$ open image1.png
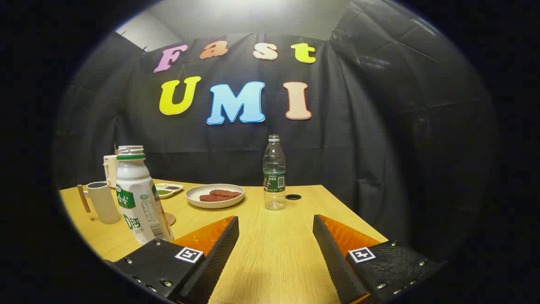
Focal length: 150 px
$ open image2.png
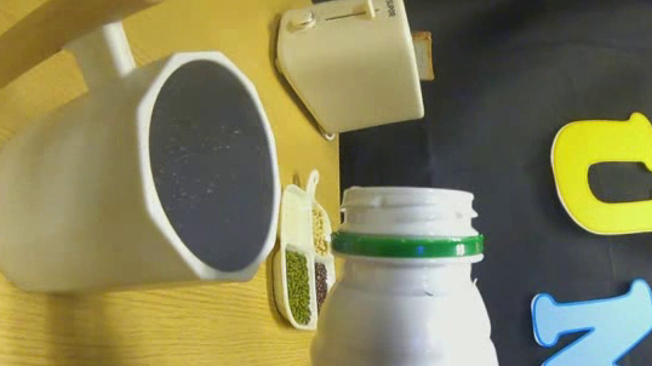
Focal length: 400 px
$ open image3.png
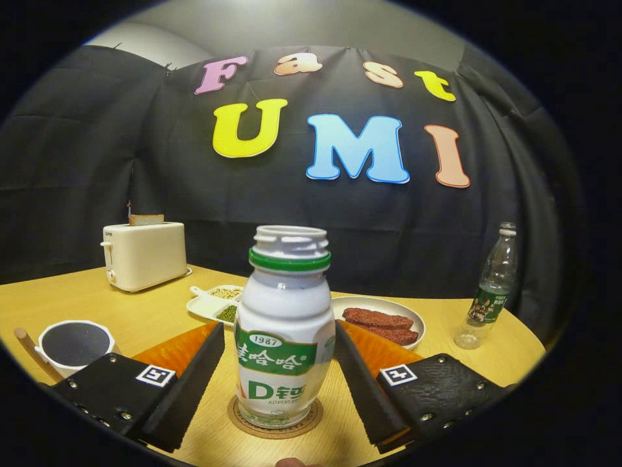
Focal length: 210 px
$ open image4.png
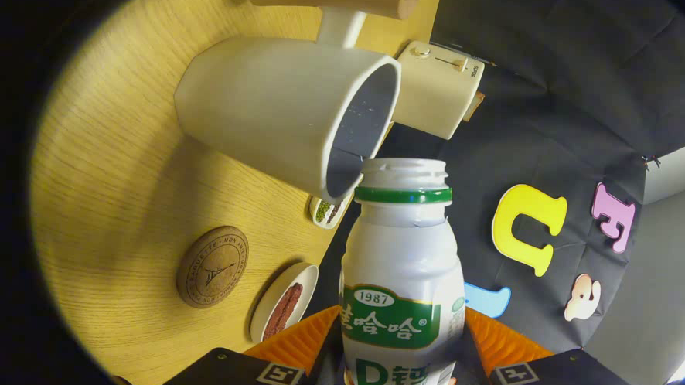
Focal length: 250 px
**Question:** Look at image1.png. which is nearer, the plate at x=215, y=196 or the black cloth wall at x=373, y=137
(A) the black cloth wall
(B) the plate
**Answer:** B

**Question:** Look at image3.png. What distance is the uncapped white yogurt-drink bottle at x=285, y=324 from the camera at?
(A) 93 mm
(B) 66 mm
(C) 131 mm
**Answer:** A

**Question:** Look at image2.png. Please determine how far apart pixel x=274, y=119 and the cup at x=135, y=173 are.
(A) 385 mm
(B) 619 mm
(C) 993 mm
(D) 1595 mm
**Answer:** A

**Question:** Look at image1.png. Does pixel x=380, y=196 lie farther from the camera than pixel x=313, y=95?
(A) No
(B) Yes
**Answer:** A

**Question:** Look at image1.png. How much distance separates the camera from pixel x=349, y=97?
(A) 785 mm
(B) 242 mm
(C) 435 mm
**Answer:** A

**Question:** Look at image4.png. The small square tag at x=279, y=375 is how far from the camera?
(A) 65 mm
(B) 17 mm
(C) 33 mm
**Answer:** A

